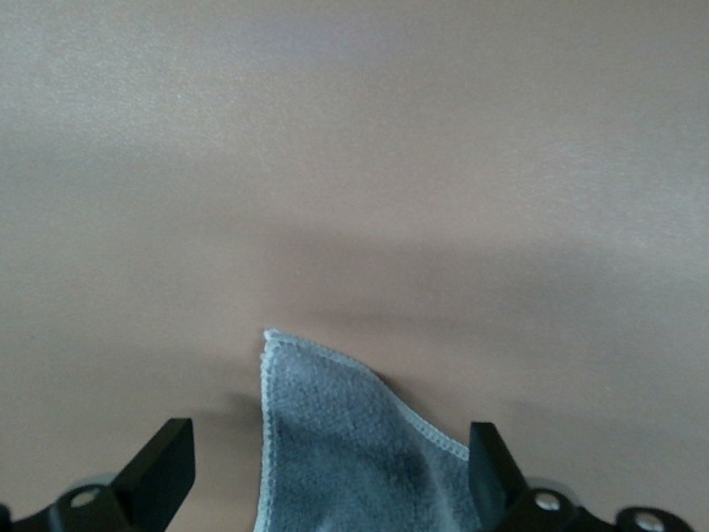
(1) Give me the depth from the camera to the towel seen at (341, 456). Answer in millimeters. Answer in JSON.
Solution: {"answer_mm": 173}
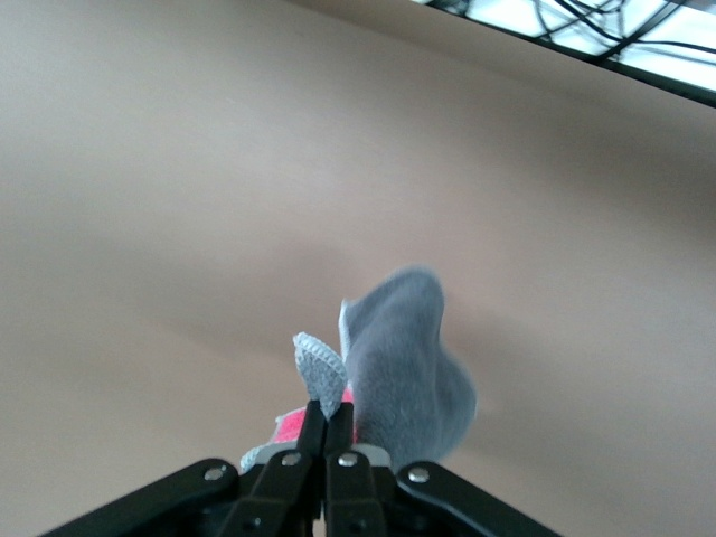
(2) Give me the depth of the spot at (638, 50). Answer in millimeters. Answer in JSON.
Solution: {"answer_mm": 409}
